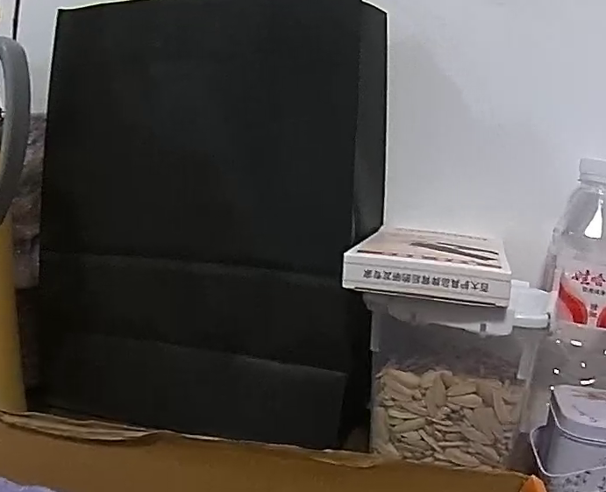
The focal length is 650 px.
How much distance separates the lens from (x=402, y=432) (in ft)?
1.331

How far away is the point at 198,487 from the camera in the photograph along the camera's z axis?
0.293 meters

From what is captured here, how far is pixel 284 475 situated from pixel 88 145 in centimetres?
30.8

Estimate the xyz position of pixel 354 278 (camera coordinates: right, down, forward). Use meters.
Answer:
(0.029, 0.018, 0.374)

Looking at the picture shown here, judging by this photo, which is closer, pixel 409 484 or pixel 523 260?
pixel 409 484

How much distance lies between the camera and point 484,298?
0.357 meters

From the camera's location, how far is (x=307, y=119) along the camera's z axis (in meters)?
0.416

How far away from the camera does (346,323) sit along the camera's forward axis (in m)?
0.420

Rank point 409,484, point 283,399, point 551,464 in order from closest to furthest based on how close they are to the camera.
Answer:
point 409,484
point 551,464
point 283,399

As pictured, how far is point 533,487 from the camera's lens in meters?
0.254

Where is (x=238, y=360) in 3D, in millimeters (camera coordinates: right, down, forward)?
(-44, 79, 444)

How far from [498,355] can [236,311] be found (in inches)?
6.98

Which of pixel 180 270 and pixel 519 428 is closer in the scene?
pixel 519 428

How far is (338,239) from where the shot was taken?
41.6 centimetres

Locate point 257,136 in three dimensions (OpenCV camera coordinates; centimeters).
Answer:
(-2.9, -7.4, 43.2)

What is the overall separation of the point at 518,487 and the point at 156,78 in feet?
1.175

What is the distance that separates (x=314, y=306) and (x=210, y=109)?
15.3 cm

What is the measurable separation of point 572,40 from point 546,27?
22mm

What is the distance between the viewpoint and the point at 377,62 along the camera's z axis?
0.459 metres

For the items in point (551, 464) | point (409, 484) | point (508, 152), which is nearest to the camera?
point (409, 484)

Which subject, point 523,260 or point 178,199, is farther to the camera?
point 523,260

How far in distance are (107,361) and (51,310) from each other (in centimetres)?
6.5

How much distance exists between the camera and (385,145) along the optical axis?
1.691 ft
